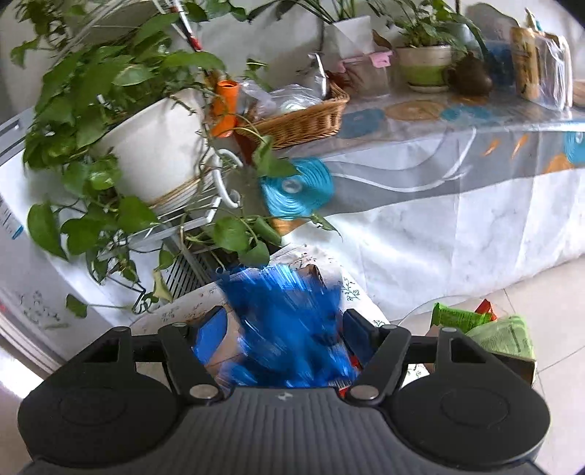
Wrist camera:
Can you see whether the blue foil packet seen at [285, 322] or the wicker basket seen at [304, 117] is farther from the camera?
the wicker basket
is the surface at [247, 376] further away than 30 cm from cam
no
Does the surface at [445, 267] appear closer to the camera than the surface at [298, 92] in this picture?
no
